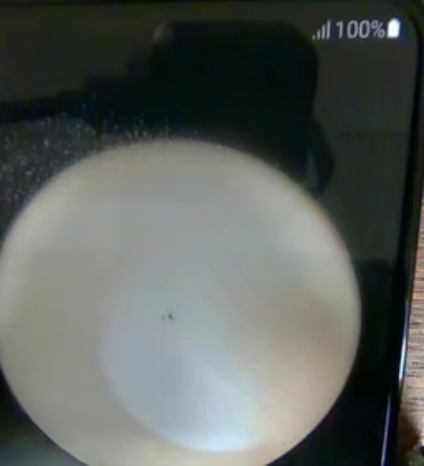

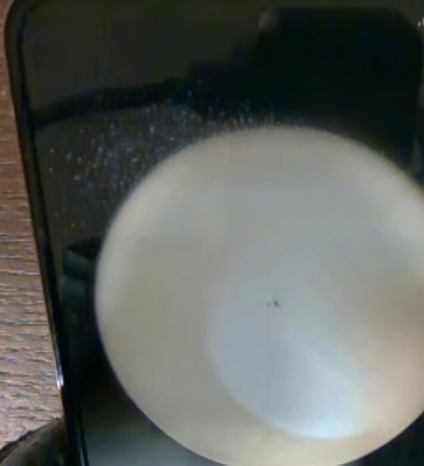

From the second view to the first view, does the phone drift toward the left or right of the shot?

left

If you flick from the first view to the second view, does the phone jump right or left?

right

